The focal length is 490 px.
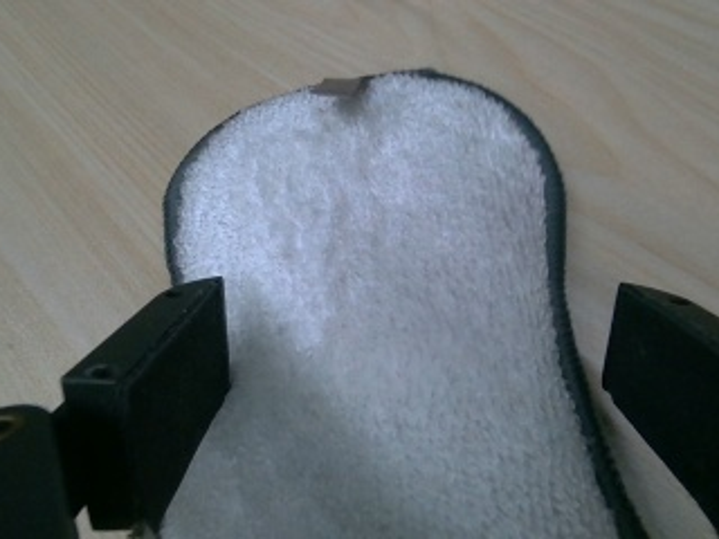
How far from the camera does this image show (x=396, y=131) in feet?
0.403

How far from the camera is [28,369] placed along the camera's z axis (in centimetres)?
12.6

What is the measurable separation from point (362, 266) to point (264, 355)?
2.7 centimetres

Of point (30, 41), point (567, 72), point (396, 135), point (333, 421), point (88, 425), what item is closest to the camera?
point (88, 425)

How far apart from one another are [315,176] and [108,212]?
0.218 feet

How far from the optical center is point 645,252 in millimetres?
120

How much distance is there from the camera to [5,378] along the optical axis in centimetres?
12.5

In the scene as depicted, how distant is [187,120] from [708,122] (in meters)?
0.152

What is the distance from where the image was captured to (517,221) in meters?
0.104

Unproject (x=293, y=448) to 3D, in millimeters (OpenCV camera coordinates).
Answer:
(-12, 33, 90)

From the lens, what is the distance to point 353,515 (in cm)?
8.5

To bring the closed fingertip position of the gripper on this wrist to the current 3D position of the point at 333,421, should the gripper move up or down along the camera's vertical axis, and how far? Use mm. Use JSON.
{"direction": "down", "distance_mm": 22}

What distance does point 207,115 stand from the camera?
153mm

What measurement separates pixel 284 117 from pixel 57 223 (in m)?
0.074

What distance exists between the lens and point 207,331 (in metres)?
0.084

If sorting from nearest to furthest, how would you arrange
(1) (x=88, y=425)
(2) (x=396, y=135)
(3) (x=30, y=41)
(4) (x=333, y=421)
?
1. (1) (x=88, y=425)
2. (4) (x=333, y=421)
3. (2) (x=396, y=135)
4. (3) (x=30, y=41)

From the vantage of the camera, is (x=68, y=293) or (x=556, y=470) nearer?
(x=556, y=470)

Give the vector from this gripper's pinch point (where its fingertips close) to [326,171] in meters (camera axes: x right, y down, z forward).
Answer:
(-0.019, -0.030, 0.007)

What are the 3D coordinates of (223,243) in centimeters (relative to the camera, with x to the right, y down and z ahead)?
(-3.1, -0.6, 11.4)

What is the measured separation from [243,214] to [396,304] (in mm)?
44

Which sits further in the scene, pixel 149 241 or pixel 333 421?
pixel 149 241

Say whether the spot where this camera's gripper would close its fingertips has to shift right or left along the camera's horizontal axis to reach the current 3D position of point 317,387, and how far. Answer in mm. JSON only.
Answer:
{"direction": "left", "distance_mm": 19}

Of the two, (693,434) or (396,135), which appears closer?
(693,434)

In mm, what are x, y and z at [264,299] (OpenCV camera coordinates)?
(-20, 6, 103)

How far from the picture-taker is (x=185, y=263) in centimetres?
11.3

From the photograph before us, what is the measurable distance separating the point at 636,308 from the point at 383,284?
46mm

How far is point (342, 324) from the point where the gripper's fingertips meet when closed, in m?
0.020
